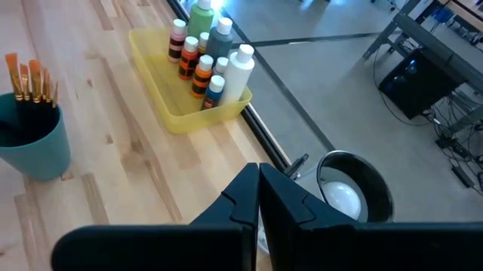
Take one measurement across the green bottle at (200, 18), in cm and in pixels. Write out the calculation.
Real span ≈ 4.8 cm
Edges: (189, 16), (211, 20)
Span in pixels = √((211 − 189)² + (20 − 16)²) = 22 px
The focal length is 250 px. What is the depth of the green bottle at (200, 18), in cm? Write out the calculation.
Depth = focal length × real span ÷ span in pixels = 250 × 4.8 ÷ 22 = 54.5 cm
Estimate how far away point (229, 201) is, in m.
0.070
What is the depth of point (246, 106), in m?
0.568
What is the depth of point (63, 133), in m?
0.329
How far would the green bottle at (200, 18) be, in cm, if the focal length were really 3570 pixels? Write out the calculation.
Depth = focal length × real span ÷ span in pixels = 3570 × 4.8 ÷ 22 = 778.9 cm
